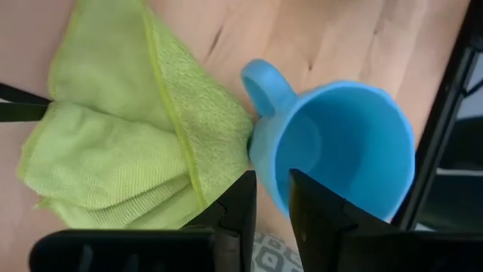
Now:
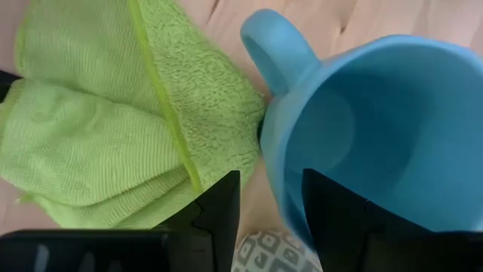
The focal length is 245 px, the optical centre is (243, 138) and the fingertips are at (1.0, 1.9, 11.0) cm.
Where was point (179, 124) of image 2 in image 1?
[188, 138]
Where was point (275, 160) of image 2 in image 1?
[267, 167]
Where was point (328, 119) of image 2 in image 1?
[301, 136]
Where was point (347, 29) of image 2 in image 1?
[313, 68]
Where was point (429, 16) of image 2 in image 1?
[372, 61]
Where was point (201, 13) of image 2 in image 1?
[202, 52]
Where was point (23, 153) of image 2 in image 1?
[49, 163]
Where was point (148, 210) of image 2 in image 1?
[156, 211]
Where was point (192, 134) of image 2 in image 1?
[198, 147]
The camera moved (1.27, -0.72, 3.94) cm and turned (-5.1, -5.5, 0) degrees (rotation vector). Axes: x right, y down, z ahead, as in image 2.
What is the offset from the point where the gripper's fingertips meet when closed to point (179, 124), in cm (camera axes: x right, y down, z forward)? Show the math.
In image 1: (188, 138)
Lens distortion: small
With the camera's turn undone = (188, 138) rotated by (5.1, 5.5, 0) degrees = (212, 116)
Parallax in x = 212 - 179 = 33 px
Pixels from centre = 212 - 243 = -31 px
Depth = (focal length * move right - pixels from centre * move ahead) / parallax = (245 * 1.27 - (-31) * 3.94) / 33 = (311.15 - (-122.14)) / 33 = 433.29 / 33 = 13.1 cm
Right of the camera = (x - centre x) * depth / focal length = (179 - 243) * 13.1 / 245 = -3.4 cm
Down from the camera = (y - centre y) * depth / focal length = (124 - 138) * 13.1 / 245 = -0.7 cm
Offset = (right, down, depth) - fingertips = (-3.4, -0.7, 13.1) - (1.0, 1.9, 11.0) = (-4.4, -2.6, 2.1) cm
If I closed now, would that point be between the fingertips? no
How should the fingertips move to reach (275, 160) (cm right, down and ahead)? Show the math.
In image 1: (267, 167)
Lens distortion: small
With the camera's turn undone = (267, 167) rotated by (5.1, 5.5, 0) degrees = (291, 145)
Parallax in x = 291 - 275 = 16 px
Pixels from centre = 291 - 243 = 48 px
Depth = (focal length * move right - pixels from centre * move ahead) / parallax = (245 * 1.27 - 48 * 3.94) / 16 = (311.15 - 189.12) / 16 = 122.03 / 16 = 7.6 cm
Right of the camera = (x - centre x) * depth / focal length = (275 - 243) * 7.6 / 245 = 1.0 cm
Down from the camera = (y - centre y) * depth / focal length = (160 - 138) * 7.6 / 245 = 0.7 cm
Offset = (right, down, depth) - fingertips = (1.0, 0.7, 7.6) - (1.0, 1.9, 11.0) = (0.0, -1.2, -3.4) cm
If I closed now, would that point be between the fingertips? no
